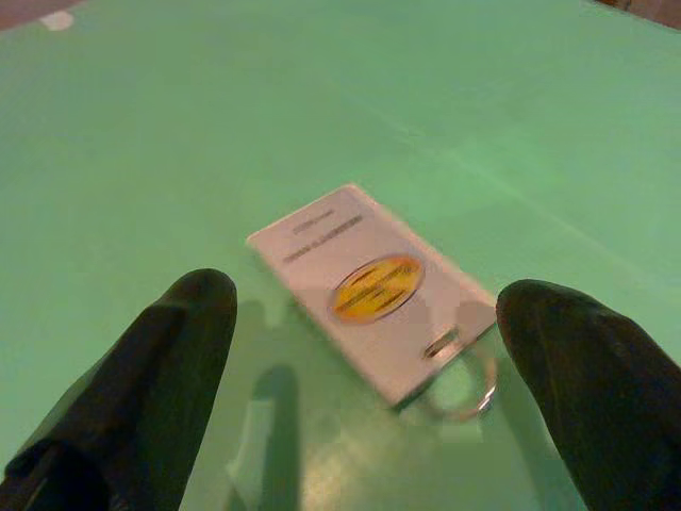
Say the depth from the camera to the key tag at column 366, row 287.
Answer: 0.144 metres.
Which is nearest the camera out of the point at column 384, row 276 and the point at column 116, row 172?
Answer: The point at column 384, row 276.
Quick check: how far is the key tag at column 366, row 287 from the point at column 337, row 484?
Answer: 0.059 metres.
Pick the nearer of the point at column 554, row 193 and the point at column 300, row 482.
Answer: The point at column 300, row 482.
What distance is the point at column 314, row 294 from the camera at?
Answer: 0.145 metres.
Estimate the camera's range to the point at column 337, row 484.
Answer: 0.114 metres.
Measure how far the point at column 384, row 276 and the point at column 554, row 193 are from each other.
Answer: 0.076 metres.
